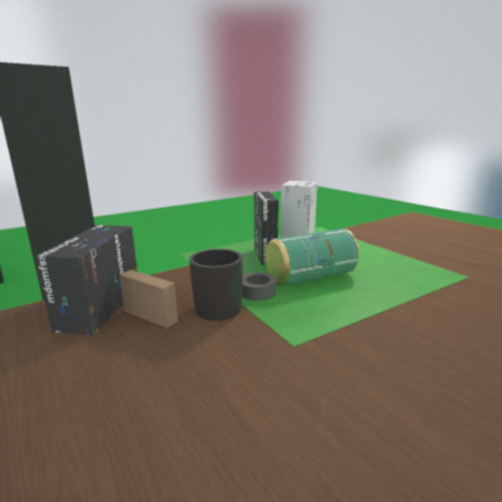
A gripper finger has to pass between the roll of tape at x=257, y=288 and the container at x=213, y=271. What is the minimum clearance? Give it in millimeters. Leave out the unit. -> 12
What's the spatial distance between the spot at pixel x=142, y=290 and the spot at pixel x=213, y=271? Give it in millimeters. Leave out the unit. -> 88
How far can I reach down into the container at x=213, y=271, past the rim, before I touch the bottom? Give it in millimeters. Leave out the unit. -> 61
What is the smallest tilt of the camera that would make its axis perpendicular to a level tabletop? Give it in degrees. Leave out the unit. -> 70
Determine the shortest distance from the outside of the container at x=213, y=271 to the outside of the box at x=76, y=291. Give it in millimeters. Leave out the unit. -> 92
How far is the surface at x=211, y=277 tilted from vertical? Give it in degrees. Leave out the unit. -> 1
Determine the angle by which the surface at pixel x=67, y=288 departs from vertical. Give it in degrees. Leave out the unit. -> 0
